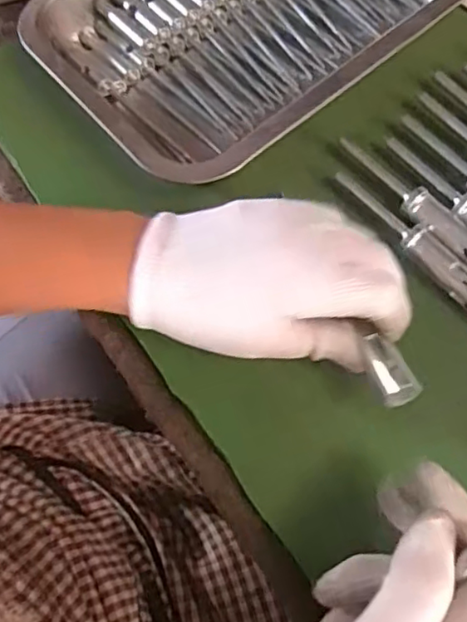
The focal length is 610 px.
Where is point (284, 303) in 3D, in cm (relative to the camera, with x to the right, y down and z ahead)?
(2.3, -0.3, 27.2)

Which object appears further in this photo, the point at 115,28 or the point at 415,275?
the point at 115,28

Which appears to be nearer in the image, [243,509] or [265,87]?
[243,509]

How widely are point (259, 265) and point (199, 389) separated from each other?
0.088 metres

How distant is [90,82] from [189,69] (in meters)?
0.066

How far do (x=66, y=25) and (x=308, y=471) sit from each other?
320 millimetres

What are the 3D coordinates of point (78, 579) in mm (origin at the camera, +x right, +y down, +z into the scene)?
(-90, 156, 359)

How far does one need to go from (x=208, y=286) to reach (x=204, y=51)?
21.4cm

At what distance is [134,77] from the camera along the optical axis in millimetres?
402

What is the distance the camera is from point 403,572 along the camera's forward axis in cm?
21.7

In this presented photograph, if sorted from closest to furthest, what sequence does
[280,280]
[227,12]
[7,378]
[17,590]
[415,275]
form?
1. [280,280]
2. [17,590]
3. [415,275]
4. [227,12]
5. [7,378]

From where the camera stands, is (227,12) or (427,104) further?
(227,12)

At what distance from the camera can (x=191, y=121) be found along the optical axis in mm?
393

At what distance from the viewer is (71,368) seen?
473 millimetres

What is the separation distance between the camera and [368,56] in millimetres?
360

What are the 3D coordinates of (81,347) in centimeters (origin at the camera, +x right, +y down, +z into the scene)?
(-11.5, 2.8, 47.1)

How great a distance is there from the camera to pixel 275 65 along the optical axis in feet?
1.333

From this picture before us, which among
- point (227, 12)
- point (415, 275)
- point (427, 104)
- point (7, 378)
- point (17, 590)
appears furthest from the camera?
point (7, 378)

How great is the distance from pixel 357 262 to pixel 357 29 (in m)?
0.232

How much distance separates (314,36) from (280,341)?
24.0 centimetres

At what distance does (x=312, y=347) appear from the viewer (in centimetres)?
28.8

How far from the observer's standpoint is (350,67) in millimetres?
352

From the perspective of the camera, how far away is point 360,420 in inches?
12.18
